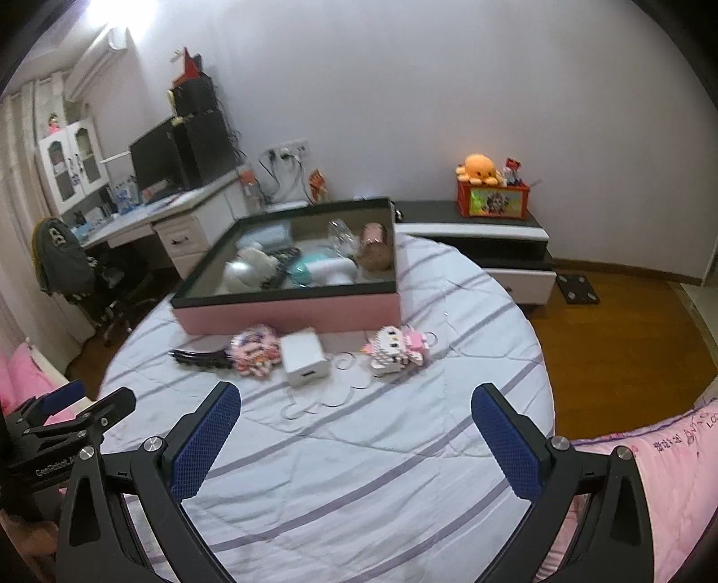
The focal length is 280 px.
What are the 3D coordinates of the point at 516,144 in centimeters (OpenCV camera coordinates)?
(79.8, -80.0, 100.6)

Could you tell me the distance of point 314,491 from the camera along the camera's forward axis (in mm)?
167

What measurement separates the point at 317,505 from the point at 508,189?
1.264 metres

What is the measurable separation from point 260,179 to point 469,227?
44.06 inches

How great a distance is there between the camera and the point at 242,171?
1.268 metres

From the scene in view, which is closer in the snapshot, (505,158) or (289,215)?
(289,215)

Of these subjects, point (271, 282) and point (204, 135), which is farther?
point (204, 135)

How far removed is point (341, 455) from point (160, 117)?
6.694ft

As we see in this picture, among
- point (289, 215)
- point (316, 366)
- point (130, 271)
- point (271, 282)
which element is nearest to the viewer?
point (316, 366)

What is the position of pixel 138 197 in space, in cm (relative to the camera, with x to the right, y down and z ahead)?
(-163.0, -83.7, 150.2)

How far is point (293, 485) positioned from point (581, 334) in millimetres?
1394

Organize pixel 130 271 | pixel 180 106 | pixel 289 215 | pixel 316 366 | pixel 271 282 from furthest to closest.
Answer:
pixel 130 271 → pixel 180 106 → pixel 289 215 → pixel 271 282 → pixel 316 366

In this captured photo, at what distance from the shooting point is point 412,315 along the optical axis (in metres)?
0.287

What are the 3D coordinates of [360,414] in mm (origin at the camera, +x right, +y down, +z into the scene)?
(6, 87, 214)

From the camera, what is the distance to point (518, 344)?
23.5cm

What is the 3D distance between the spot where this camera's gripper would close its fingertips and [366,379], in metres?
0.114

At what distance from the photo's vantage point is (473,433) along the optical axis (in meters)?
0.181

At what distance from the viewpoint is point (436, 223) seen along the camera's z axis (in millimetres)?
1109

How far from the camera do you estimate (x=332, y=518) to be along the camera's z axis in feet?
0.491

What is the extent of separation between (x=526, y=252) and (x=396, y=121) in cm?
83.8

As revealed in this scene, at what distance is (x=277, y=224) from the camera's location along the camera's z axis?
44.3 centimetres

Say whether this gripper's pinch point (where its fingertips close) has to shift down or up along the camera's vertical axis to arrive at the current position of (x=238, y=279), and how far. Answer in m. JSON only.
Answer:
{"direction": "up", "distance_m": 0.068}

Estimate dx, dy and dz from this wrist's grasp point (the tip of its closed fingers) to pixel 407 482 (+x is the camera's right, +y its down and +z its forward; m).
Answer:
(0.036, 0.086, 0.034)

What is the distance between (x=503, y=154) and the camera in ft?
3.486

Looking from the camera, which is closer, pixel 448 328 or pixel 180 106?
pixel 448 328

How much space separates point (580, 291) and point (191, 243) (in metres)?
2.038

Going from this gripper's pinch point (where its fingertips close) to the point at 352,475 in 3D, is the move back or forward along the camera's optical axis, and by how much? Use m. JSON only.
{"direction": "forward", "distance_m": 0.045}
